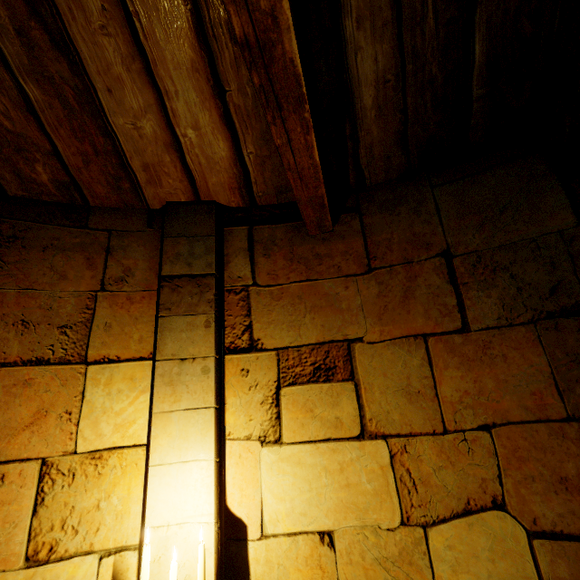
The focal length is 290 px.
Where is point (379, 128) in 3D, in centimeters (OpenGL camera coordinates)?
(67, 121, -217)

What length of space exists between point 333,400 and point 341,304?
0.79 meters

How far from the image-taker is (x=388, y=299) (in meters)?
2.45

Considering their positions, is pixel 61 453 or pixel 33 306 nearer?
pixel 61 453

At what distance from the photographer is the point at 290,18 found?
1.13 metres

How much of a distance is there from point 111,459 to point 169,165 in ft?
7.56

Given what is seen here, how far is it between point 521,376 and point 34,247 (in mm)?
3906

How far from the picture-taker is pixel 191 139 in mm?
2129

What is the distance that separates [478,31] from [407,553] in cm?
323

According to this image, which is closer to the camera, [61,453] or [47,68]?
[47,68]

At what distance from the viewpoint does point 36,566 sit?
74.2 inches

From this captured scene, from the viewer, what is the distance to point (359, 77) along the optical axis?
5.90ft

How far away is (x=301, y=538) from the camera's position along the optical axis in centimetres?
207

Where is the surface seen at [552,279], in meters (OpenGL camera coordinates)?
(1.82, 0.07, -2.01)

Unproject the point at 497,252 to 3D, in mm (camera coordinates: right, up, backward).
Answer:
(1588, 287, -2215)

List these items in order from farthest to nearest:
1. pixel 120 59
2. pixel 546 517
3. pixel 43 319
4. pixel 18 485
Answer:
pixel 43 319 > pixel 18 485 > pixel 546 517 > pixel 120 59

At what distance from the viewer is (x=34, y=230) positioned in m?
2.52

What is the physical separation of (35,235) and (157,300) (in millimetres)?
1189

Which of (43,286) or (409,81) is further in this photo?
(43,286)

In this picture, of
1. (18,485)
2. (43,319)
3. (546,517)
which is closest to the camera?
(546,517)

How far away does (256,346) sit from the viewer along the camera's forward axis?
250 cm

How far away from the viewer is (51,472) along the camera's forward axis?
205 centimetres

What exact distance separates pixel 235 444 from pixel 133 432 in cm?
78
